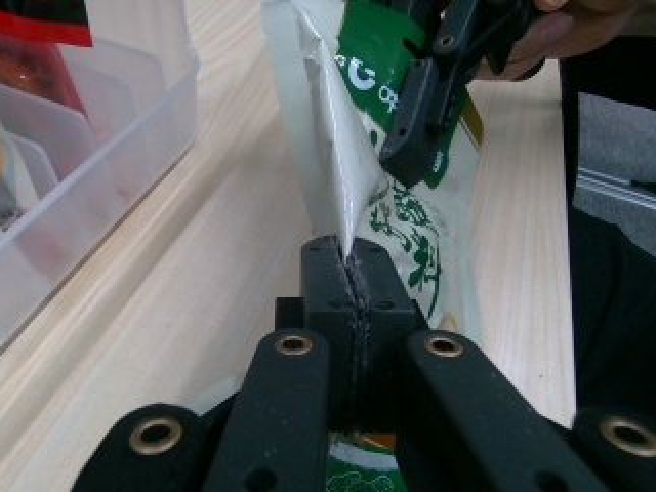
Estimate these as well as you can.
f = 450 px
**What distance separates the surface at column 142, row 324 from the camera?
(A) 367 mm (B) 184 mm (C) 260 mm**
B

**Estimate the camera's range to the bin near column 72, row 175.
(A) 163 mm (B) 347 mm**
A

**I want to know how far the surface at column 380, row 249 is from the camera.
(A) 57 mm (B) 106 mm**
B

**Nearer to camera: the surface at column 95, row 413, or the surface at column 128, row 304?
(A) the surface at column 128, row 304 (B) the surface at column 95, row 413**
B

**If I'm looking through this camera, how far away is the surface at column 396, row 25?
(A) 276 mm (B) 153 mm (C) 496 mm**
B

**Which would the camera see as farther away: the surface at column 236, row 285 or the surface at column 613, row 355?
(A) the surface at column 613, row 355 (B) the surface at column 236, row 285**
A

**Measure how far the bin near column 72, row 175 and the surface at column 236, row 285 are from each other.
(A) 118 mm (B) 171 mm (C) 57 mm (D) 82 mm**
D

